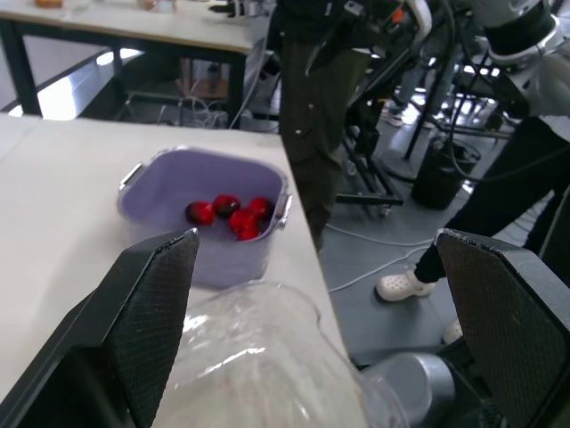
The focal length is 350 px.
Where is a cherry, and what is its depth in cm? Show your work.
Position in the image: (200, 214)
Endpoints: (185, 213), (214, 213)
Apparent span = 214 - 185 = 29 px
Real span ~ 3.2 cm
Depth = focal length * real span / apparent span = 350 * 3.2 / 29 = 38.6 cm
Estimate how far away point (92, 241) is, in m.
0.36
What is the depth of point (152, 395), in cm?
6.9
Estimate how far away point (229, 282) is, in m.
0.34
